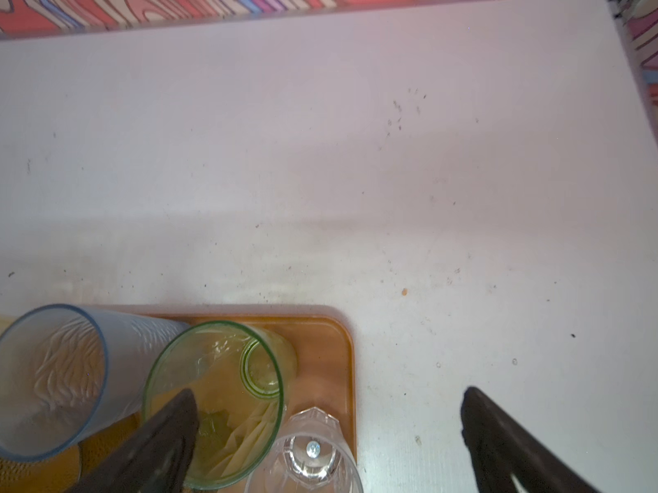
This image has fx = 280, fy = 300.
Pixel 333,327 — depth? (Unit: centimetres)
29.8 cm from the camera.
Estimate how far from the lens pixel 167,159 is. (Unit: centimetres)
Somewhere near 35.9 cm.
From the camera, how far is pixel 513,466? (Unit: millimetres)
It's roughly 71 mm from the lens.
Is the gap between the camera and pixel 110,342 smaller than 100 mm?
No
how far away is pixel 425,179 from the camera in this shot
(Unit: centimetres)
Approximately 33.6 cm.
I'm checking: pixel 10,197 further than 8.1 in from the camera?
Yes
